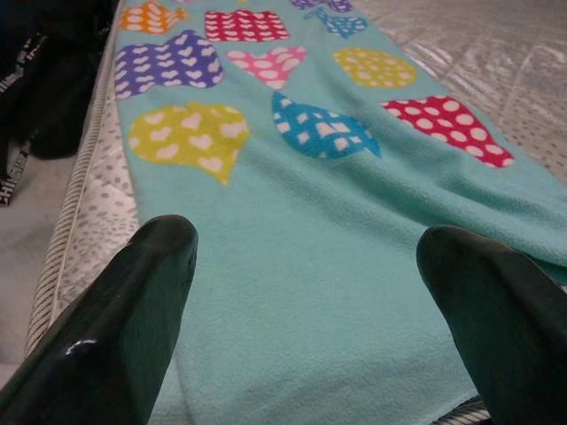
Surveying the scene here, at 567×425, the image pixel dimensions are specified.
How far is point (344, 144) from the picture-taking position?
32.4 centimetres

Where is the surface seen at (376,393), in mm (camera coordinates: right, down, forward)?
(54, 110, 215)

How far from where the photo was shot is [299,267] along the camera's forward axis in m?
0.253

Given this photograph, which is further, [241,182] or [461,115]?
[461,115]

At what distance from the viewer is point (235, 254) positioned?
0.254m

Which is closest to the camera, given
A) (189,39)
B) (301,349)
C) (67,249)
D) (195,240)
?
(195,240)

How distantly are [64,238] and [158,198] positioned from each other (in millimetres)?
74

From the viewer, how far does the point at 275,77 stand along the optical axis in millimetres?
474

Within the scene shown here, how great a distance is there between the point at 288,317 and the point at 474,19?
2.872 ft

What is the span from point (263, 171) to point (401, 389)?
0.197m

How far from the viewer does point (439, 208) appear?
29.2cm

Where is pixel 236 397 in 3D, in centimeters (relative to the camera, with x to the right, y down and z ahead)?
(-2.8, 10.4, 19.8)

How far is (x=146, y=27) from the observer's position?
53.7 centimetres

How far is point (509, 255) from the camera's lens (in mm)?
76

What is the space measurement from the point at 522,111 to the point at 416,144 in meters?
0.264

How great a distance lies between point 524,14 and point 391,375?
103.0cm

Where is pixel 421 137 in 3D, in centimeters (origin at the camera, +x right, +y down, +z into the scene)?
(13.1, -7.1, 34.9)

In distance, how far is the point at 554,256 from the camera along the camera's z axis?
0.264m

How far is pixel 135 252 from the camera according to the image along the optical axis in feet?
0.249

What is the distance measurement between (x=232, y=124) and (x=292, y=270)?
0.177 metres

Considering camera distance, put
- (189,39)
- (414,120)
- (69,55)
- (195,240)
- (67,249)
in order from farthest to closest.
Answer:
(69,55) → (189,39) → (414,120) → (67,249) → (195,240)

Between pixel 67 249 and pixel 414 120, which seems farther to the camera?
pixel 414 120
